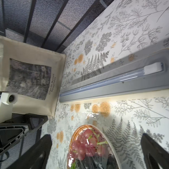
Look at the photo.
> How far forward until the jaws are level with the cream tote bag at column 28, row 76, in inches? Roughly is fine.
Approximately 13in.
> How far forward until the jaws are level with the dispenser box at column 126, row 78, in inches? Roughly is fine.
Approximately 3in.
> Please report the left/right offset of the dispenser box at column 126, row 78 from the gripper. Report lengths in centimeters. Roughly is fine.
Right by 5cm.
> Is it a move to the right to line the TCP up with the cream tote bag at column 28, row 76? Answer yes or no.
No.
